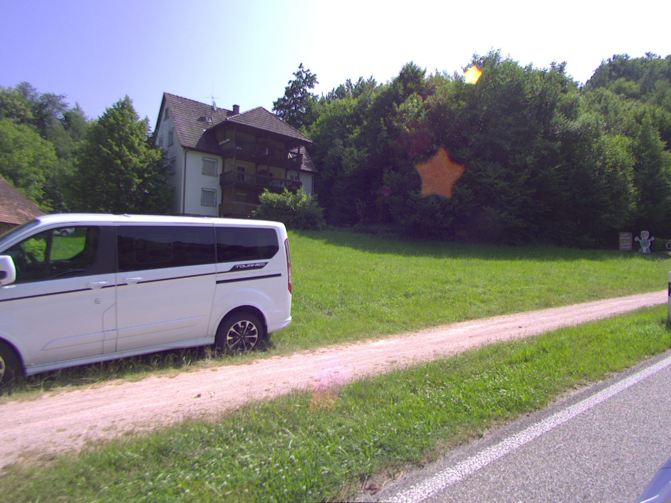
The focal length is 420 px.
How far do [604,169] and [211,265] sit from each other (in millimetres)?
34904

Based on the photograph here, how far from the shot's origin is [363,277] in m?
14.0

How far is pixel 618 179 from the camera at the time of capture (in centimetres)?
3117

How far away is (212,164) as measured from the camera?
3979 cm

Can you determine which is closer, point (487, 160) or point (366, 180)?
point (487, 160)

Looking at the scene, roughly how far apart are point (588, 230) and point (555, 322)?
28855 mm

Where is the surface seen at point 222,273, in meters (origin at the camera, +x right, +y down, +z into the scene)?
(-1.60, 0.30, 6.00)

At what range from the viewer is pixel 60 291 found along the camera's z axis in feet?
16.2

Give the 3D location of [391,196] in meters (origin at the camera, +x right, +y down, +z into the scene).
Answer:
(4.47, -4.22, 33.05)

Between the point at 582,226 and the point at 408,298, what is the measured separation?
117ft

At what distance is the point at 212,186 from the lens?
39.7m

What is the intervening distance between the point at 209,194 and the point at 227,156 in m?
3.75

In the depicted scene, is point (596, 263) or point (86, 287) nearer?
point (86, 287)

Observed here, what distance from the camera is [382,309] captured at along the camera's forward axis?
30.3 ft

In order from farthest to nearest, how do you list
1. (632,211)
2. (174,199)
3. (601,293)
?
(174,199) → (632,211) → (601,293)

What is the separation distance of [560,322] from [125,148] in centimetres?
3635

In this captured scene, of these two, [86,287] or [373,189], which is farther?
[373,189]

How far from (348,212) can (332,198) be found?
12.4 feet

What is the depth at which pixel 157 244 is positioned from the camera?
5507 millimetres

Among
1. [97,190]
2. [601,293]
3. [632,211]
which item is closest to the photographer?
[601,293]

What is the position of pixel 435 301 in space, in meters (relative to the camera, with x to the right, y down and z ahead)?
(2.47, 1.19, 10.15)

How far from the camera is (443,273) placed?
53.8 feet

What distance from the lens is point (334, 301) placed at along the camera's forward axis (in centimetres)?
987
